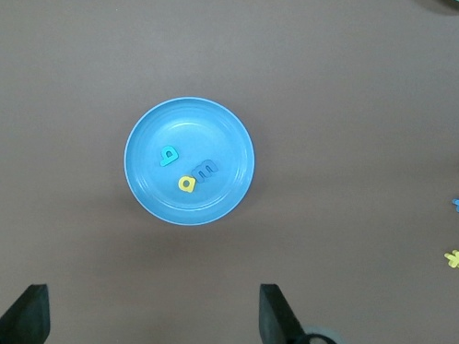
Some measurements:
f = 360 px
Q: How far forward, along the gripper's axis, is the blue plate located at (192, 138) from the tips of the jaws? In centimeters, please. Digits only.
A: 40.0
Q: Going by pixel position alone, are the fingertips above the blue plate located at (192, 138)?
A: no
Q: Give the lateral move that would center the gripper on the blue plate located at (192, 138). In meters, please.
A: right 0.032
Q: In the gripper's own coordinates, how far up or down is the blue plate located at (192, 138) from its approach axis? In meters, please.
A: up 0.056
